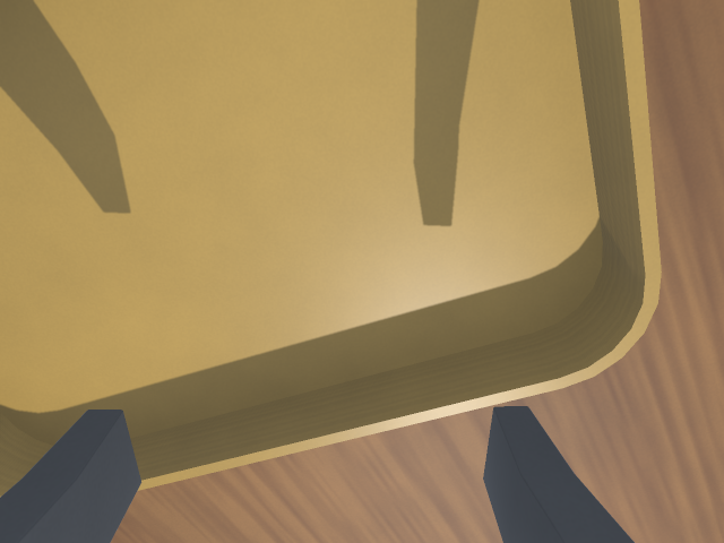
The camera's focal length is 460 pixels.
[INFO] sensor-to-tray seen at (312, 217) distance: 12.8 centimeters
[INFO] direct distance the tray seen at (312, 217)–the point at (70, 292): 7.9 centimeters
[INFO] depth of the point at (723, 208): 12.7 centimeters
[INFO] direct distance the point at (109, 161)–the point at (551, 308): 13.1 centimeters
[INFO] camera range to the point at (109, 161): 12.3 centimeters
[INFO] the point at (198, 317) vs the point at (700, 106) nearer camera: The point at (700, 106)
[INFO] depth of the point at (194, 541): 19.1 centimeters
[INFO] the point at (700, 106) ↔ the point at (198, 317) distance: 14.9 centimeters
